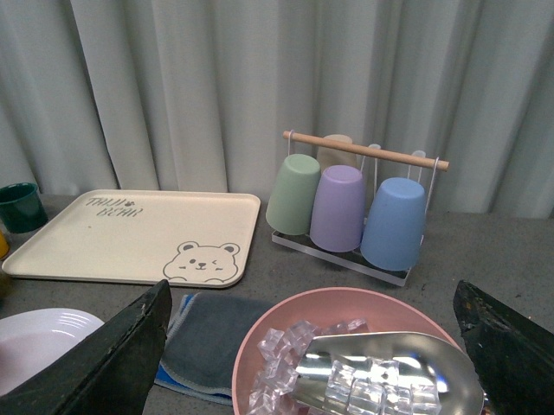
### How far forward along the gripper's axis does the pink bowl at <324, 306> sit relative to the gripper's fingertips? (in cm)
18.6 centimetres

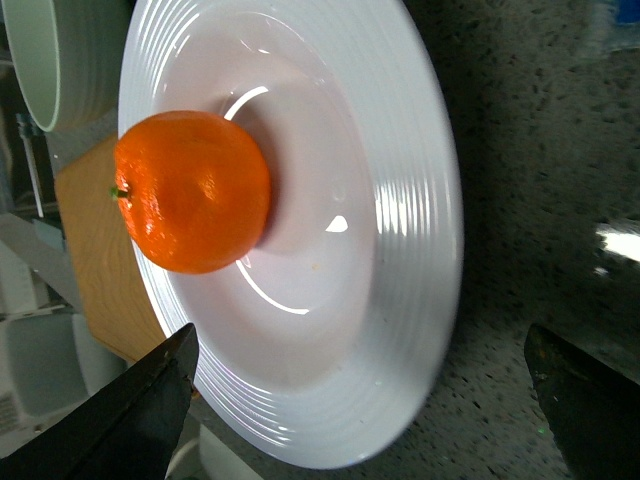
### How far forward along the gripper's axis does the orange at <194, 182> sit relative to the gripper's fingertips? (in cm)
6.8 centimetres

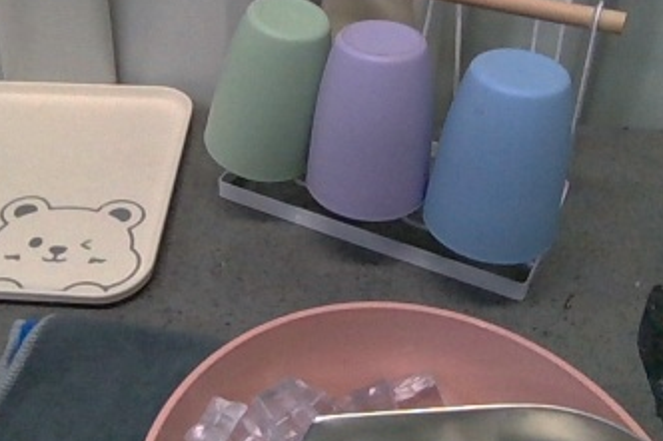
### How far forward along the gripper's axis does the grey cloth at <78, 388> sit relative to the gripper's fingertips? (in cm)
22.2 centimetres

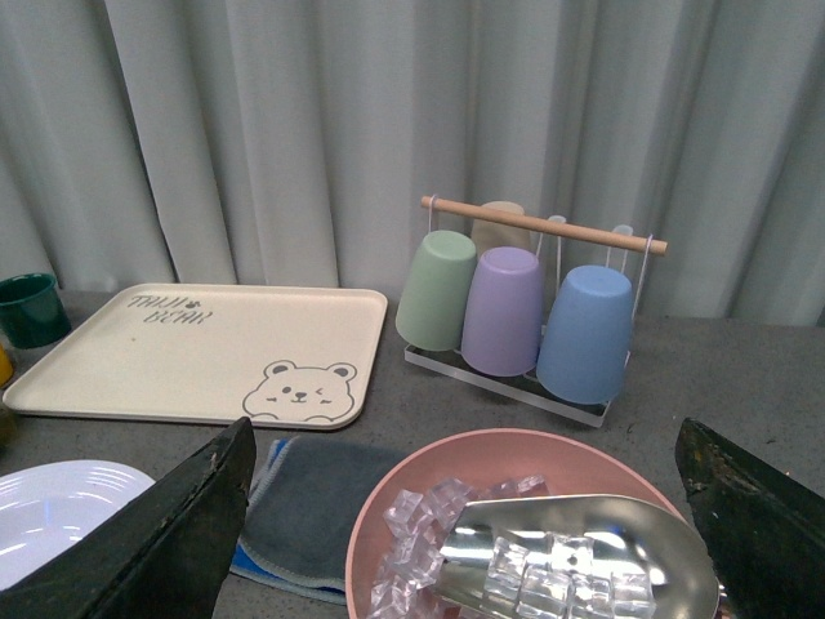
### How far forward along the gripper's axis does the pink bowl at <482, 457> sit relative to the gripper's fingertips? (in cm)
18.6 centimetres

